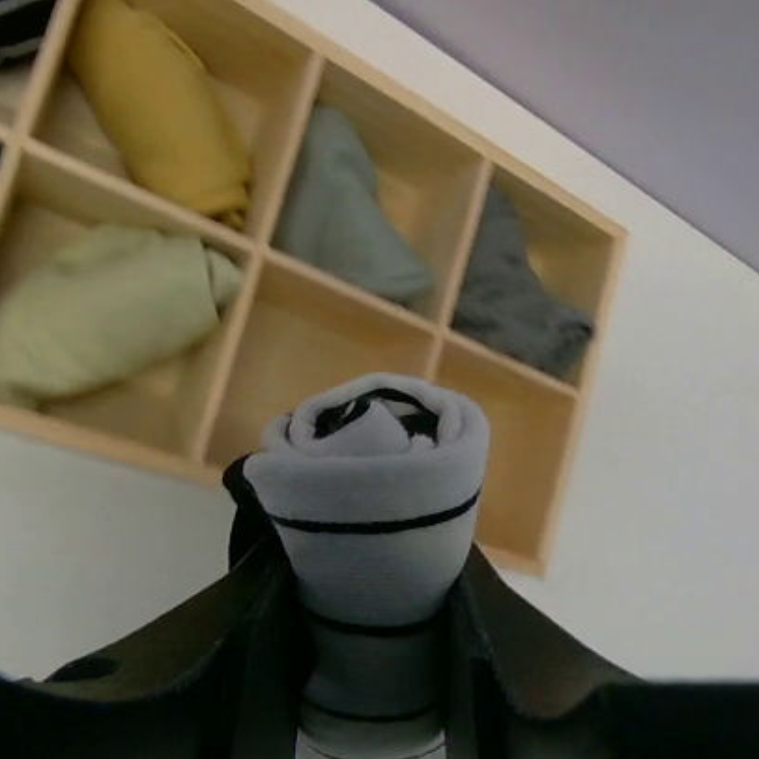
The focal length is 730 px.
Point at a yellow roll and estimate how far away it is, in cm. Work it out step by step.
Position in the image: (144, 83)
Endpoints: (113, 141), (212, 85)
Apparent span = √((212 - 113)² + (141 - 85)²) = 114 px
Actual span ≈ 4.0 cm
Depth = focal length × actual span / apparent span = 730 × 4.0 / 114 = 25.6 cm
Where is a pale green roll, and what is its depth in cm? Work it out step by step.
Position in the image: (124, 298)
Endpoints: (59, 252), (121, 378)
Apparent span = √((121 - 59)² + (378 - 252)²) = 140 px
Actual span ≈ 4.3 cm
Depth = focal length × actual span / apparent span = 730 × 4.3 / 140 = 22.4 cm
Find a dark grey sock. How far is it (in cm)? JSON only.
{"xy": [507, 311], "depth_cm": 31.1}
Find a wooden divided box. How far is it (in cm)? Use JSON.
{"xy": [300, 333], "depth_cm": 29.6}
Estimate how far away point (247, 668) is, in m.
0.080
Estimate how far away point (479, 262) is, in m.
0.308
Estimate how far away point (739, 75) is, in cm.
30.4
